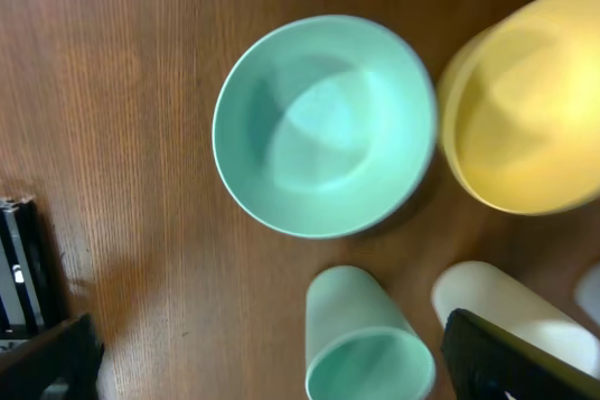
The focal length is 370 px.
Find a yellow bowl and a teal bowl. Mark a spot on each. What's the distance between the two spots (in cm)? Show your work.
Yellow bowl: at (536, 83), depth ≈ 23.5 cm
Teal bowl: at (325, 122), depth ≈ 24.0 cm
Difference in the image plane ≈ 14.0 cm
Depth difference = 24.0 − 23.5 = 0.5 cm
Total distance = √(difference in the image plane² + depth difference²) = √(14.0² + 0.5²) = 14.0 cm
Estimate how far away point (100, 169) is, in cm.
24.9
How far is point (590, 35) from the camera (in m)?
0.218
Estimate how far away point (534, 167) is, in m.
0.242
